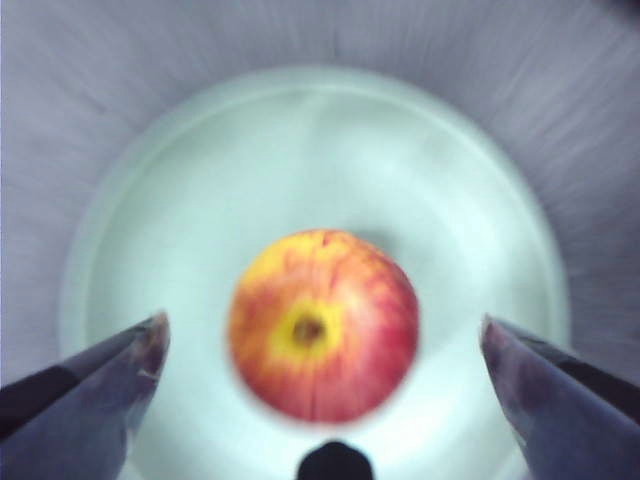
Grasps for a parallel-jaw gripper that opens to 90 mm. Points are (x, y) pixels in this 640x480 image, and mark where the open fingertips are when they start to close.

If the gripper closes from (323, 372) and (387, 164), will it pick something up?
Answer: No

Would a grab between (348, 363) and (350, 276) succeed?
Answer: No

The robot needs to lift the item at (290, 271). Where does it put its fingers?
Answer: [[223, 266], [432, 377]]

